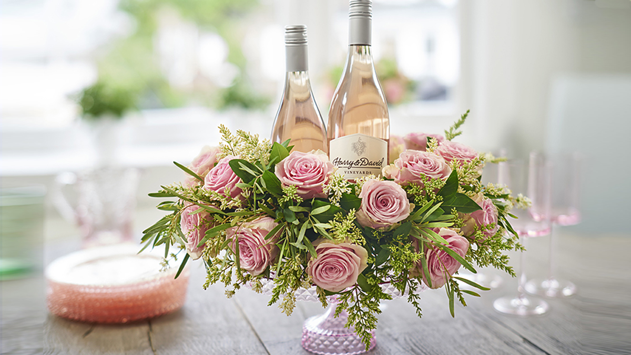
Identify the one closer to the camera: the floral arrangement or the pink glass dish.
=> floral arrangement
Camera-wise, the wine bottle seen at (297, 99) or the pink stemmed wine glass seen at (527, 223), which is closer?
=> wine bottle
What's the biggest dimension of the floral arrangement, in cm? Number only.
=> 42.3
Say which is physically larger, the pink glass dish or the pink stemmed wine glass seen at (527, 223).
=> pink stemmed wine glass
